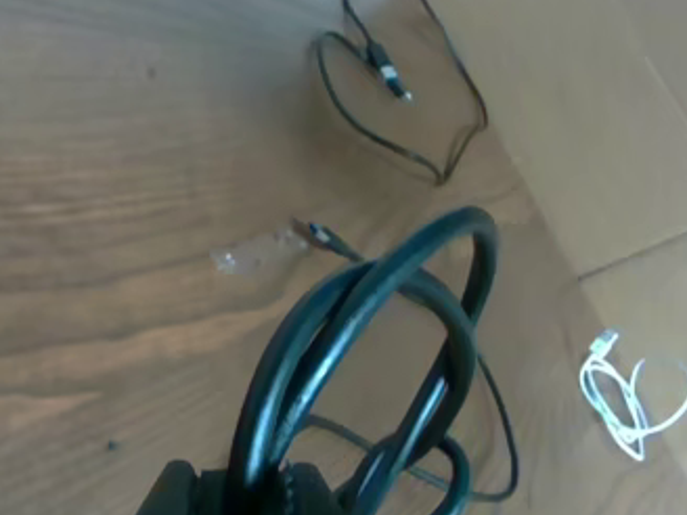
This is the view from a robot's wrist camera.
Is distance camera to the surface at x=28, y=191 smaller than 220 mm? Format: JSON
Answer: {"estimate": false}
What is the depth value of the surface at x=438, y=396 in mm? No need to be exact. Format: JSON
Answer: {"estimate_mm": 136}
Give the depth of the surface at x=679, y=488 relative to the camera. Answer in mm. No need to be exact. Format: JSON
Answer: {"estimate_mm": 745}
Depth of the surface at x=262, y=95 minus depth of the surface at x=267, y=476 in mm? No need to be exact. Format: JSON
Answer: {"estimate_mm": 378}
Less than 200 mm from the camera: is that where the surface at x=373, y=417 is? Format: JSON
Answer: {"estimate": false}
